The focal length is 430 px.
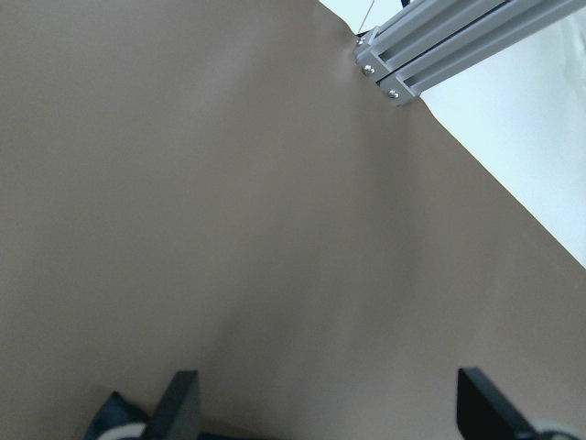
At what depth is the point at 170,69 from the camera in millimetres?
285

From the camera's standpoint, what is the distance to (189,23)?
11.78 inches

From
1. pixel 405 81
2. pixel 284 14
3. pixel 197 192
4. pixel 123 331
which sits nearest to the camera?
pixel 123 331

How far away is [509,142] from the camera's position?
555mm

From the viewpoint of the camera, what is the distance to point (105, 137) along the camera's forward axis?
251mm

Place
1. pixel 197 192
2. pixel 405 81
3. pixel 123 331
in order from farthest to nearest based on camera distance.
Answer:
pixel 405 81
pixel 197 192
pixel 123 331

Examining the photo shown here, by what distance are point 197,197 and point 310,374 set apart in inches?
5.59

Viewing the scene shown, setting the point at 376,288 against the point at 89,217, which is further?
the point at 376,288

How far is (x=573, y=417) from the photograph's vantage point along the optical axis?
44.5 cm

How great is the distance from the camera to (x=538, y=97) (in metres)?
0.647

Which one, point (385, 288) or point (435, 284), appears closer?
point (385, 288)

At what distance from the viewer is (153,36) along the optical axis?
0.283m

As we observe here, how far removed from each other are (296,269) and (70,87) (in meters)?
0.182

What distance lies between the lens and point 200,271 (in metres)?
0.263

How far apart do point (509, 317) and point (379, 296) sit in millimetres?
173

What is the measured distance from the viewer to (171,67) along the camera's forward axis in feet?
0.936

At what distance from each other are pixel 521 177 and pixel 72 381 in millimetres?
546

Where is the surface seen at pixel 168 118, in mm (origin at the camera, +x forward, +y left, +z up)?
(276, 81, 67)

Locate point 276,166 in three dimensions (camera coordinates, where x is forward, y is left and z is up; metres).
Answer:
(0.314, 0.013, 0.041)

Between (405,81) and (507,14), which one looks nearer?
(507,14)

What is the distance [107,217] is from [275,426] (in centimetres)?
16.3

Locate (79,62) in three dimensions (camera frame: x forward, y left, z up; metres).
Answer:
(0.253, 0.127, 0.095)

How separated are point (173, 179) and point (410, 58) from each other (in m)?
0.220
